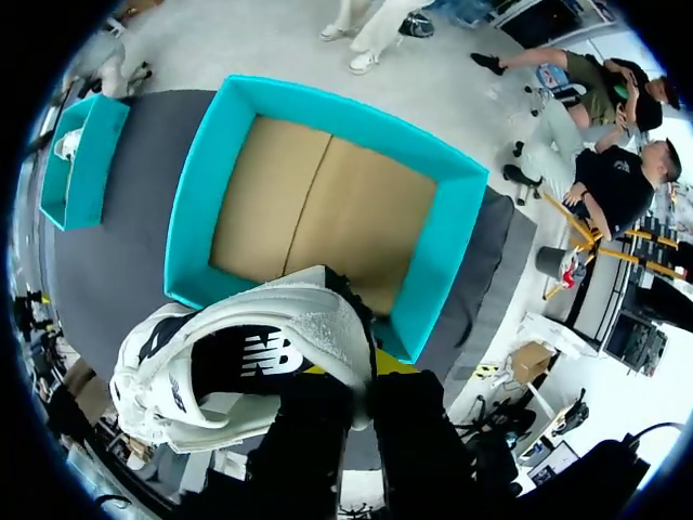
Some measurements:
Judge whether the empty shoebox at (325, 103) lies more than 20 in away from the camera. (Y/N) N
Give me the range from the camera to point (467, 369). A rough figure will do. approx. 21 in
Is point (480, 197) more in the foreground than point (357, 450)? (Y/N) Y
